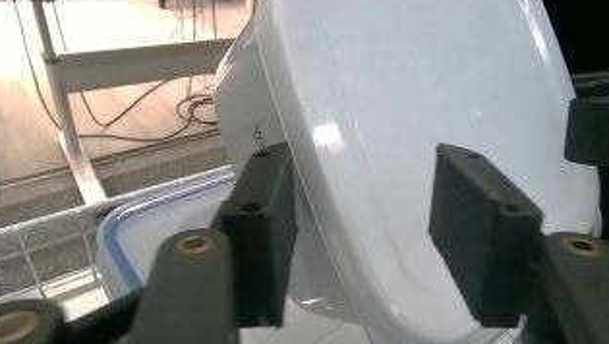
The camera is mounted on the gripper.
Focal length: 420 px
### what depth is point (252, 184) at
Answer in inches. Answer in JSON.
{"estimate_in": 3.6}

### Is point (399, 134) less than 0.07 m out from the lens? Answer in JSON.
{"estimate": false}

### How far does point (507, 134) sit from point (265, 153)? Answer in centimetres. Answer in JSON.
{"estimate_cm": 11.3}

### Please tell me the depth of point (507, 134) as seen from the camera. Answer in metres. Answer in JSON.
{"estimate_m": 0.169}

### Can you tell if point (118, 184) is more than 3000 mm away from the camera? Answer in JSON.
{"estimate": false}

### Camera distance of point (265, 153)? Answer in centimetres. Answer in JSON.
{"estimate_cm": 10.8}

